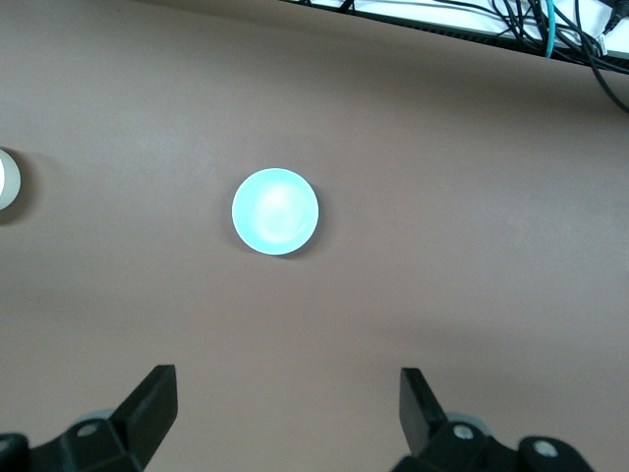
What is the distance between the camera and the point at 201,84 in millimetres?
572

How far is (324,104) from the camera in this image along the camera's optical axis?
22.50 inches

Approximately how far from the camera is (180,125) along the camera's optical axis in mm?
574

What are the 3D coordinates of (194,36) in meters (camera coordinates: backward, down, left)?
(-0.571, -0.304, 0.186)

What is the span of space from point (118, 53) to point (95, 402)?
0.535 m

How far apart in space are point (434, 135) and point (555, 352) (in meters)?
0.379

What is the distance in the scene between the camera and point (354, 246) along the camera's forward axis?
57.5 cm

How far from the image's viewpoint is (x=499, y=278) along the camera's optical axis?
1.882ft

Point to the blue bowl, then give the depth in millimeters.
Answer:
(274, 210), 566 millimeters

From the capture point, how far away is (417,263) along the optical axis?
574 millimetres

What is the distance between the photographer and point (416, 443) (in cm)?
12.3

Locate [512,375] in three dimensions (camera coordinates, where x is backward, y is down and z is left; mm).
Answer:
(-575, 210, -298)

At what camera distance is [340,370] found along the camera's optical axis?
57.7 centimetres

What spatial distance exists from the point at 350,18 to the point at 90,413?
721mm

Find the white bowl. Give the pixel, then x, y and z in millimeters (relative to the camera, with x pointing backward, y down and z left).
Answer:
(7,181), at (-540, -81, 444)

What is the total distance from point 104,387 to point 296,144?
1.558 ft
